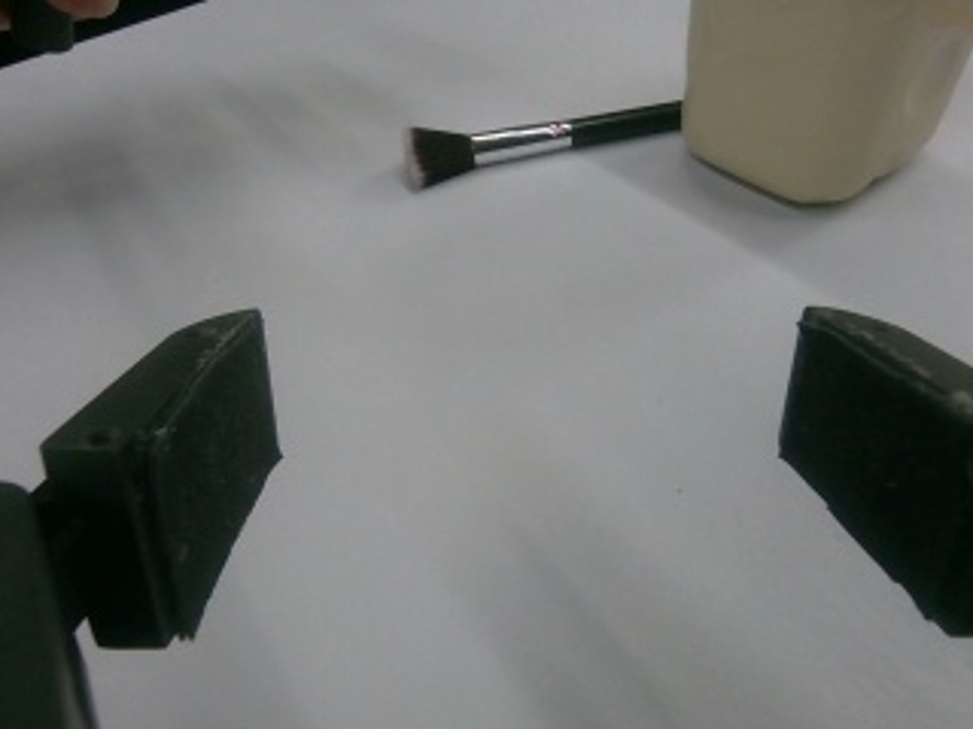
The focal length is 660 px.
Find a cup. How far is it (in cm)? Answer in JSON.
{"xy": [819, 92], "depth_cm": 22.4}
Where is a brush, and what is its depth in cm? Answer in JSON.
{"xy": [539, 141], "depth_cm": 30.2}
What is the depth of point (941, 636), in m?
0.148
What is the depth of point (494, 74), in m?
0.375
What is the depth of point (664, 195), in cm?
27.6
